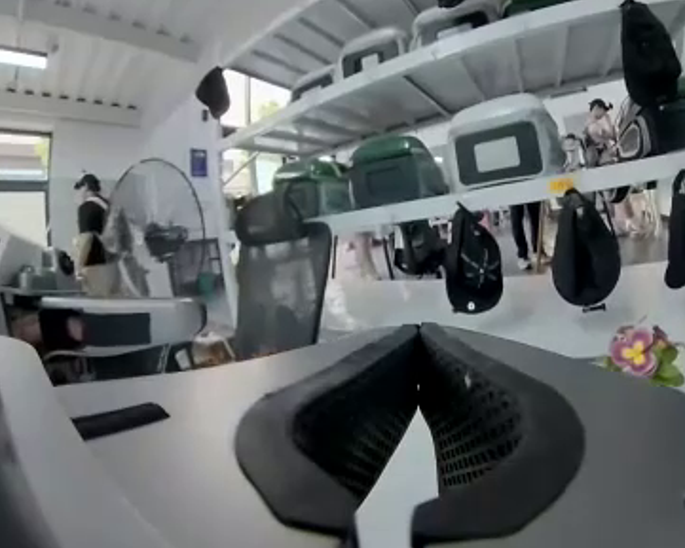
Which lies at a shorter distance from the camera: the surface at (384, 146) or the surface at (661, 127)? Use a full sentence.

Of the surface at (384, 146) and the surface at (661, 127), the one in front from the camera's view is the surface at (661, 127).

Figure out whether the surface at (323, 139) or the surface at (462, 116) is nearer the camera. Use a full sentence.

In the depth comparison of the surface at (462, 116) and the surface at (323, 139), the closer one is the surface at (462, 116).

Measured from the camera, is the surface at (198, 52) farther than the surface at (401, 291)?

yes

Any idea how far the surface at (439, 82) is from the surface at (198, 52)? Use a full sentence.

The direct distance between the surface at (439, 82) and the surface at (198, 52) works out to 2888 mm.

